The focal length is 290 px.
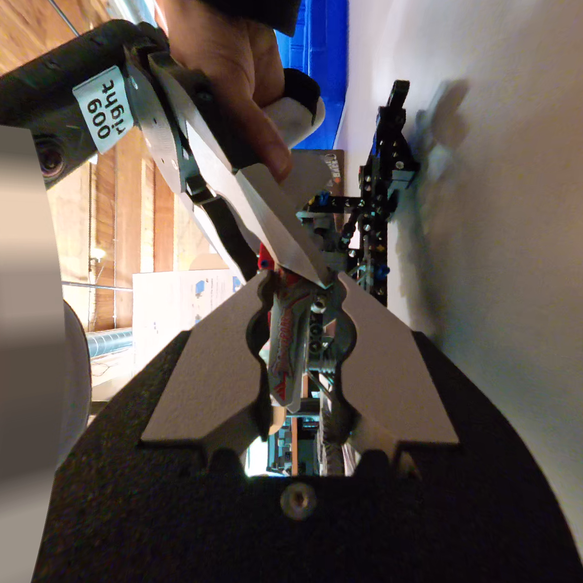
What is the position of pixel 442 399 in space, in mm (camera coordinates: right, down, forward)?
(38, 28, 70)

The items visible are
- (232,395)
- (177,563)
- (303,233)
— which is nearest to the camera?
(177,563)

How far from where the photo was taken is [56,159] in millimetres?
161

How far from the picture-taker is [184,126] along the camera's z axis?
147 mm

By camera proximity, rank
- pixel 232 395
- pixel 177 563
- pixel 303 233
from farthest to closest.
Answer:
pixel 303 233 → pixel 232 395 → pixel 177 563

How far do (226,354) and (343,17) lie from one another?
1.657 ft

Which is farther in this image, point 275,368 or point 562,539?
point 275,368

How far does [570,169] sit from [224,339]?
106 mm

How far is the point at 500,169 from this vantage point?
99 millimetres

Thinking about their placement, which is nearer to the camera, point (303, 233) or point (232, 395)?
point (232, 395)

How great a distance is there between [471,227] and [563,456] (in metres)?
0.081

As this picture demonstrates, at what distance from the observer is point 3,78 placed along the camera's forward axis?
0.459 feet

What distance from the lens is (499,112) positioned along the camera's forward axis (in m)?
0.100

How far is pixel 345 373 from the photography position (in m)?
0.078

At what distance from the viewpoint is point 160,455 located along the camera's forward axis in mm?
60

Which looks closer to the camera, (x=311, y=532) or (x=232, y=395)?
(x=311, y=532)

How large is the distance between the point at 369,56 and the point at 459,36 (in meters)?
0.186

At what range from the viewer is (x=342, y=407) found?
2.74 inches

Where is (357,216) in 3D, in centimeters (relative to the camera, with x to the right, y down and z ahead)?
(4.0, -4.5, 17.4)

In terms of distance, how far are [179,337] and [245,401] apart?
35mm

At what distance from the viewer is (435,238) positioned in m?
0.142

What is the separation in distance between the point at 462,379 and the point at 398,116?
0.477 feet

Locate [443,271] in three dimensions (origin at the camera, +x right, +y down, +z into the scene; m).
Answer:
(0.072, -0.009, 0.134)
